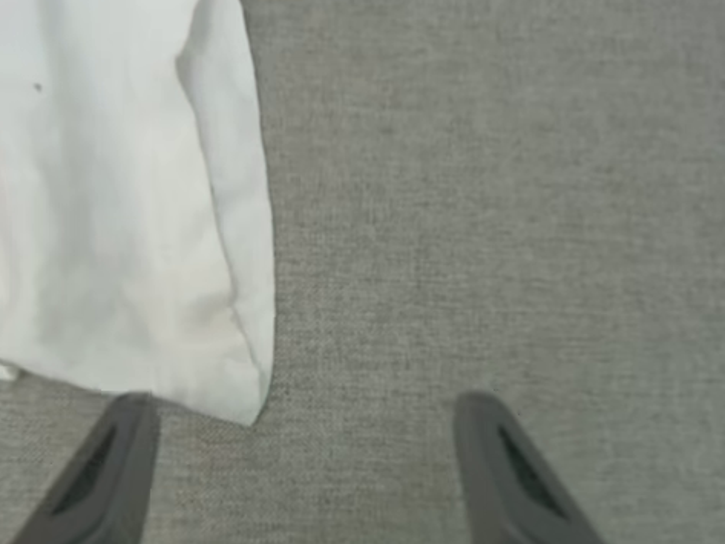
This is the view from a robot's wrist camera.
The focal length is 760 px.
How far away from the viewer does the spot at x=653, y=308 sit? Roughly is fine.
About 19 cm.
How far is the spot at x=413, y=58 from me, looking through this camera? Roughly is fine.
About 20 cm.
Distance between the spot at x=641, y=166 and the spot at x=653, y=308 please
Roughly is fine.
About 4 cm.
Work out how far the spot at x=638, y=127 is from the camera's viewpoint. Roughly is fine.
About 21 cm.
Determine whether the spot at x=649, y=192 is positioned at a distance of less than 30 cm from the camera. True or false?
True.
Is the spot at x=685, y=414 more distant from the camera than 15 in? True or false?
False.
